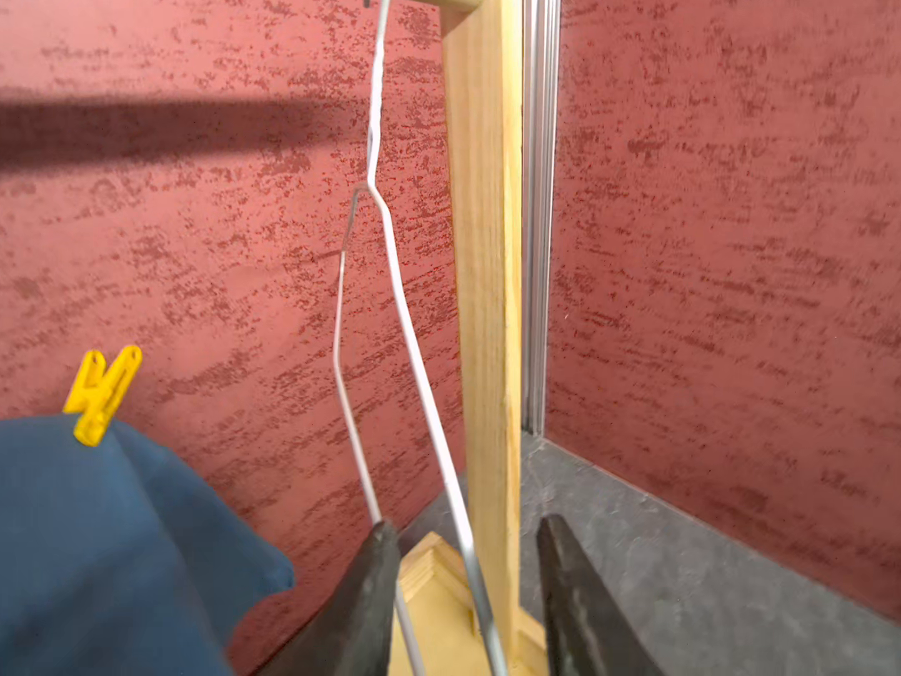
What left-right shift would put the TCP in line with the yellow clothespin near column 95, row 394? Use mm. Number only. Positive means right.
-196

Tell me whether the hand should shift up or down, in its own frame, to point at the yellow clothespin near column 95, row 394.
down

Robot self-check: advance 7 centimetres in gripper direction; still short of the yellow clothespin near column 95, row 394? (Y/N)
Y.

